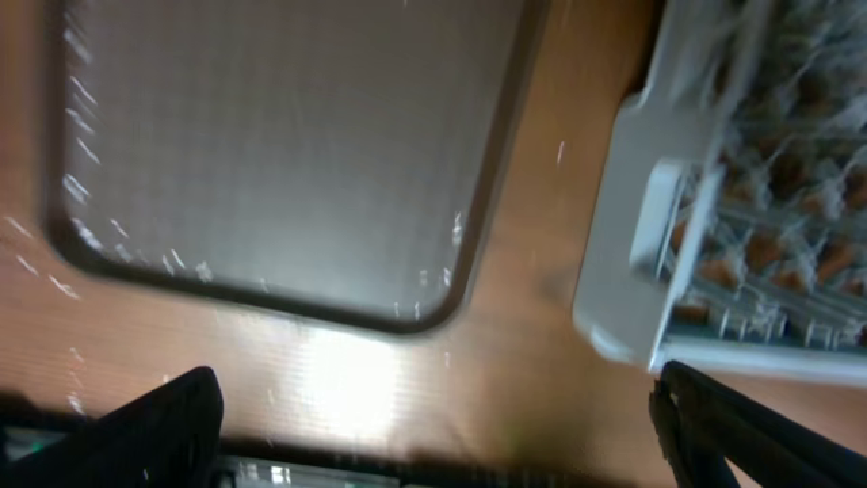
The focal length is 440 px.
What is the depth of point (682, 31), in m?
0.238
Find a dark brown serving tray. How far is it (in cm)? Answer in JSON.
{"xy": [278, 134], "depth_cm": 29.6}
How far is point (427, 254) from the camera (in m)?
0.319
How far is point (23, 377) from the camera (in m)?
0.337
